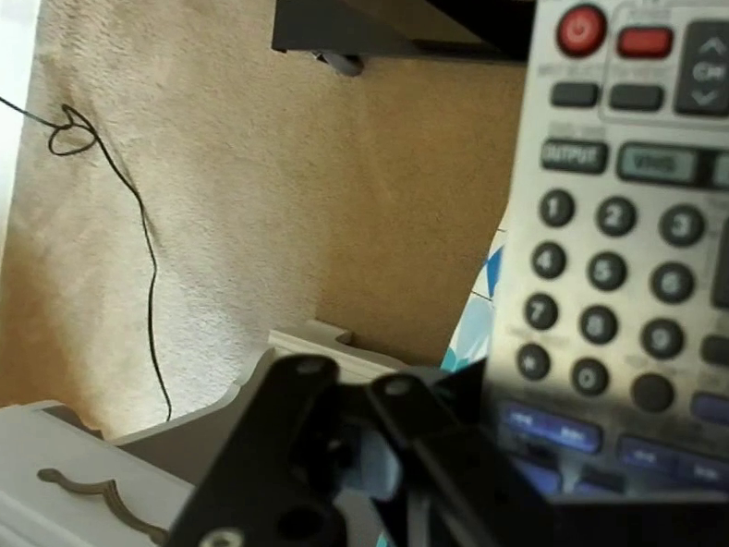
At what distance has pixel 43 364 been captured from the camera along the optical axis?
1.494 metres

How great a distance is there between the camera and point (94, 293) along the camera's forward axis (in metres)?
1.401

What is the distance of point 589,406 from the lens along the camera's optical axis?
0.106 meters

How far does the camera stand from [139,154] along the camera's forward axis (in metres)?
1.314

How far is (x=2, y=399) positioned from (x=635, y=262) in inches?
67.67

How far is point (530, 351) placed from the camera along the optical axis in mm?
112

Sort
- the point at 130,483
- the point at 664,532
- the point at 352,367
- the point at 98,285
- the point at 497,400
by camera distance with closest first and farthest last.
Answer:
the point at 664,532, the point at 497,400, the point at 130,483, the point at 352,367, the point at 98,285

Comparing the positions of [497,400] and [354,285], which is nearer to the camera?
[497,400]

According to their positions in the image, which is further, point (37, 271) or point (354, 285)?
point (37, 271)

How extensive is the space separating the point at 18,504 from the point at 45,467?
63mm

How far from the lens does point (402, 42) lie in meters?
0.924

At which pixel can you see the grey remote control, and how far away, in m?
(662, 289), 0.098 m

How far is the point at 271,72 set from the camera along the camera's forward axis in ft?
3.777

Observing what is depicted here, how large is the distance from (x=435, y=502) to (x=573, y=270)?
0.042m

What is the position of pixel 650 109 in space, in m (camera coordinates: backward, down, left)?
(-0.096, -0.024, -0.042)

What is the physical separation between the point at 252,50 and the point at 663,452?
3.831 ft

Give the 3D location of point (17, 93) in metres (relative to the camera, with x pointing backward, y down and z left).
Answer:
(-1.472, -0.375, 0.718)

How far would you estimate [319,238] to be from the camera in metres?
1.126
